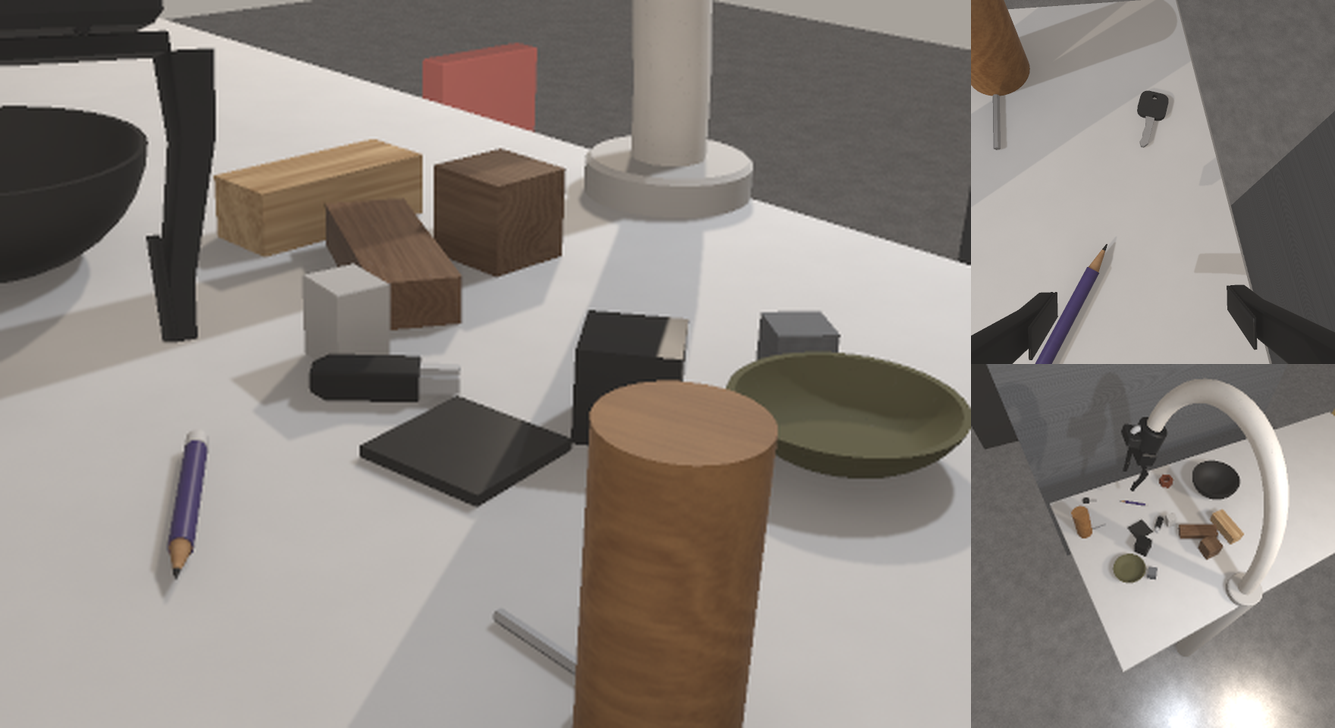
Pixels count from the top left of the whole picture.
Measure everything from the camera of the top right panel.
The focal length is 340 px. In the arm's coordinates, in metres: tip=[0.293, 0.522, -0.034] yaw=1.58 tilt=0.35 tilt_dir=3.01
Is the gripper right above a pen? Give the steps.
Pen: at (1071, 311)
Where the gripper would land: (1137, 301)
Gap right in the image: about -0.035 m
Gap up in the image: about -0.004 m
Image right, in the arm's axes = (cos(yaw), sin(yaw)) = (cos(1.58), sin(1.58)) = (-0.009, 1.000)
Image up, in the arm's axes = (-sin(yaw), cos(yaw)) = (-1.000, -0.009)
Move = gap right * image right + gap up * image up = -0.035 * (-0.009, 1.000) + (-0.004) * (-1.000, -0.009) = (0.004, -0.035) m
Goal = tip + move = (0.293, 0.522) + (0.004, -0.035) = (0.297, 0.487) m
Distance to move = sqrt(0.004^2 + (-0.035)^2) = 0.035 m
Lined up (within 0.02 m)? 0.035 >= 0.02, so no
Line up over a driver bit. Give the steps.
Driver bit: at (996, 122)
Where the gripper would land: (1137, 301)
Gap right in the image: about -0.089 m
Gap up in the image: about 0.113 m
Image right, in the arm's axes = (cos(yaw), sin(yaw)) = (cos(1.58), sin(1.58)) = (-0.009, 1.000)
Image up, in the arm's axes = (-sin(yaw), cos(yaw)) = (-1.000, -0.009)
Move = gap right * image right + gap up * image up = -0.089 * (-0.009, 1.000) + 0.113 * (-1.000, -0.009) = (-0.112, -0.090) m
Goal = tip + move = (0.293, 0.522) + (-0.112, -0.090) = (0.181, 0.432) m
Distance to move = sqrt((-0.112)^2 + (-0.090)^2) = 0.144 m
Lined up to begin with (within 0.02 m)? 0.144 >= 0.02, so no
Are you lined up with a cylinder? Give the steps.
Cylinder: at (979, 42)
Where the gripper would land: (1137, 301)
Gap right in the image: about -0.085 m
Gap up in the image: about 0.137 m
Image right, in the arm's axes = (cos(yaw), sin(yaw)) = (cos(1.58), sin(1.58)) = (-0.009, 1.000)
Image up, in the arm's axes = (-sin(yaw), cos(yaw)) = (-1.000, -0.009)
Move = gap right * image right + gap up * image up = -0.085 * (-0.009, 1.000) + 0.137 * (-1.000, -0.009) = (-0.136, -0.086) m
Goal = tip + move = (0.293, 0.522) + (-0.136, -0.086) = (0.157, 0.436) m
Distance to move = sqrt((-0.136)^2 + (-0.086)^2) = 0.161 m
Lined up (within 0.02 m)? 0.161 >= 0.02, so no
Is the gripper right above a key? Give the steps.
Key: at (1150, 111)
Where the gripper would land: (1137, 301)
Gap right in the image: about 0.012 m
Gap up in the image: about 0.122 m
Image right, in the arm's axes = (cos(yaw), sin(yaw)) = (cos(1.58), sin(1.58)) = (-0.009, 1.000)
Image up, in the arm's axes = (-sin(yaw), cos(yaw)) = (-1.000, -0.009)
Move = gap right * image right + gap up * image up = 0.012 * (-0.009, 1.000) + 0.122 * (-1.000, -0.009) = (-0.122, 0.011) m
Goal = tip + move = (0.293, 0.522) + (-0.122, 0.011) = (0.171, 0.533) m
Distance to move = sqrt((-0.122)^2 + 0.011^2) = 0.122 m
Lined up (within 0.02 m)? 0.122 >= 0.02, so no
